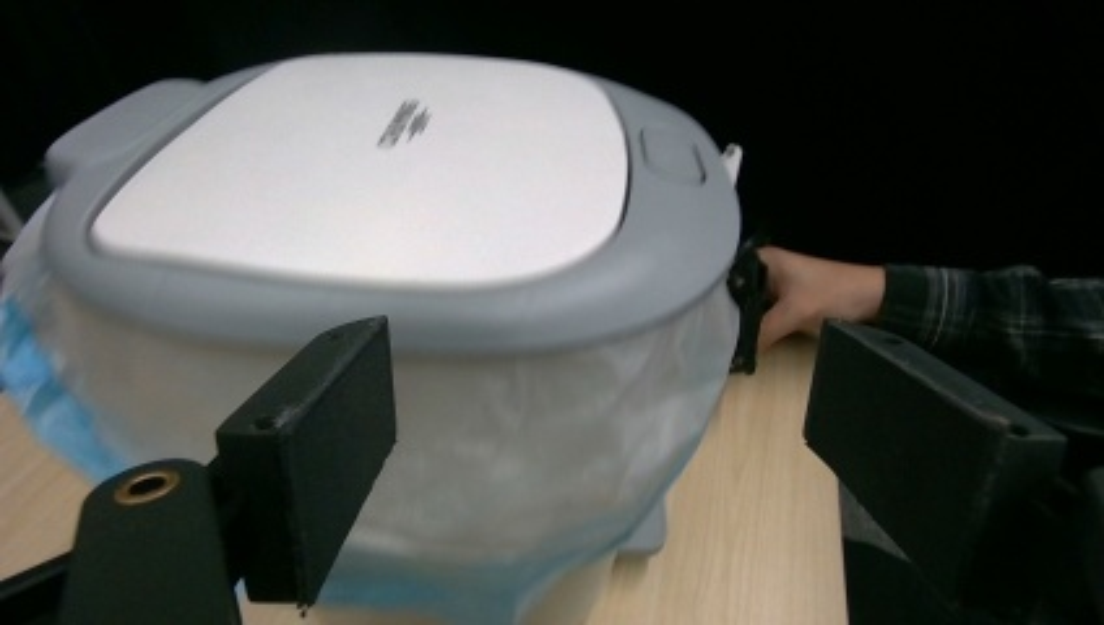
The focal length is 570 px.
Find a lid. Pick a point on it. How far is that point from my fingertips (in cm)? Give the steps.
Where the fingertips would meet: pixel (600, 350), depth ≈ 11.4 cm
Lid: pixel (378, 167), depth ≈ 17.6 cm
Forward = object depth − fingertip depth = 17.6 − 11.4 = 6.2 cm
Right of the fingertips ≈ -6.4 cm
Down from the fingertips ≈ -5.3 cm
Distance = √(forward² + right² + down²) = √(6.2² + (-6.4)² + (-5.3)²) = 10.4 cm
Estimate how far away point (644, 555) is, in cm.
34.5
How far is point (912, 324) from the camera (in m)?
0.426
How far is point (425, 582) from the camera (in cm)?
15.9
